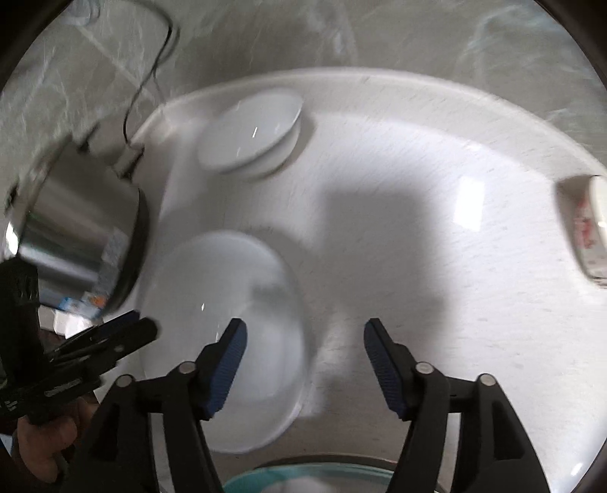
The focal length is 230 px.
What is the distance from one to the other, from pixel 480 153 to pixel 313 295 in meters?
0.228

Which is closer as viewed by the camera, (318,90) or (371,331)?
(371,331)

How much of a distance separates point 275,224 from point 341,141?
11.9 cm

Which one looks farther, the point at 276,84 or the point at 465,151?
the point at 276,84

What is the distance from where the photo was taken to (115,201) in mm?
227

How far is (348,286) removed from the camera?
17.9 centimetres

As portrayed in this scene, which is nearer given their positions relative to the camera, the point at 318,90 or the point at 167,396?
the point at 167,396

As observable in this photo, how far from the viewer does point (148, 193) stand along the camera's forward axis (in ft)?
1.085

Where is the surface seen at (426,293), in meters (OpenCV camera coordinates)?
(0.093, 0.024, 0.158)

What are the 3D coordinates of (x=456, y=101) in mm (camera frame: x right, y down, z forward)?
(151, -159, 151)

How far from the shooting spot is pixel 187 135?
349 mm

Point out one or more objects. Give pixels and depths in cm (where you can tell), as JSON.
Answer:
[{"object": "small flowered bowl", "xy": [592, 228]}, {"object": "teal-tinted dish", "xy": [304, 478]}, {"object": "smaller white bowl", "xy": [250, 129], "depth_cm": 28.0}, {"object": "large white deep plate", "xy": [228, 284], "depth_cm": 19.2}, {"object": "steel cooker", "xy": [76, 216]}]

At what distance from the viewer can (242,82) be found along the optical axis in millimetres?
251

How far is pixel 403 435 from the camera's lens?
12.8 centimetres

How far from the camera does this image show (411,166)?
194 mm

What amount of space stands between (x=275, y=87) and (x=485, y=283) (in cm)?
32.3

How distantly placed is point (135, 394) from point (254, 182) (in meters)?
0.237

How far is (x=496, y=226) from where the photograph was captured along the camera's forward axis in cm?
15.1
